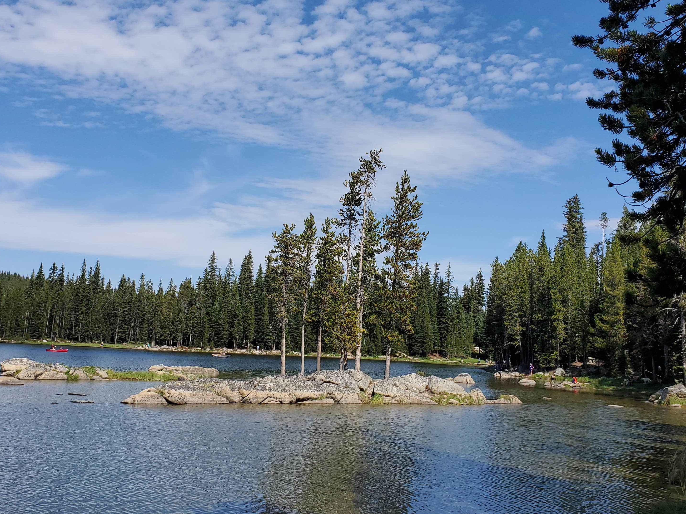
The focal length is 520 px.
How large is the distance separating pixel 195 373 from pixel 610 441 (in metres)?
42.7

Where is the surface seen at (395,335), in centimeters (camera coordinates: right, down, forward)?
(497, 755, 5147)

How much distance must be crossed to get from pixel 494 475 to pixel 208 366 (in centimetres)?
5996

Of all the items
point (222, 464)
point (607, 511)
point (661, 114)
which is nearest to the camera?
point (661, 114)

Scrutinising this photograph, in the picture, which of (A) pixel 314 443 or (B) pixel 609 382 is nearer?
(A) pixel 314 443

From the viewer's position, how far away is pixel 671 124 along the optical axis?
9.28m

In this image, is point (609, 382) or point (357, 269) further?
point (609, 382)

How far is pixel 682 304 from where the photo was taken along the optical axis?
51135 mm

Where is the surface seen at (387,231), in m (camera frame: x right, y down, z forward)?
(4.32, -2.67, 51.95)

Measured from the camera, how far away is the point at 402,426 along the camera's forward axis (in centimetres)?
3095

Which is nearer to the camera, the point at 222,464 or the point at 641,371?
the point at 222,464

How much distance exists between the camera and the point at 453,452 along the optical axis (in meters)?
24.1

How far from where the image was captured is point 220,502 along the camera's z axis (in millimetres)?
15143

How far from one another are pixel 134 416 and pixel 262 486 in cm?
1549

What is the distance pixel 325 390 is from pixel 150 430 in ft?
60.3

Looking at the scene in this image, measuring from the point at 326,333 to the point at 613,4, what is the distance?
178 feet

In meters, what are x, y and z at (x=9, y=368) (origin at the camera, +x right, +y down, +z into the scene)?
(-30.86, 10.26, 46.83)

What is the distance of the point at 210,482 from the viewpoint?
1723cm

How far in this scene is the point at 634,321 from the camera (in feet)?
215

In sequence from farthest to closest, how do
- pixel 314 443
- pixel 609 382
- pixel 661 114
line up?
pixel 609 382, pixel 314 443, pixel 661 114

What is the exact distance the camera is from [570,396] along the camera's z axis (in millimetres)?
55161

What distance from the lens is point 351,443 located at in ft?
80.0

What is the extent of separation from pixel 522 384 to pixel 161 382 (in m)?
46.0
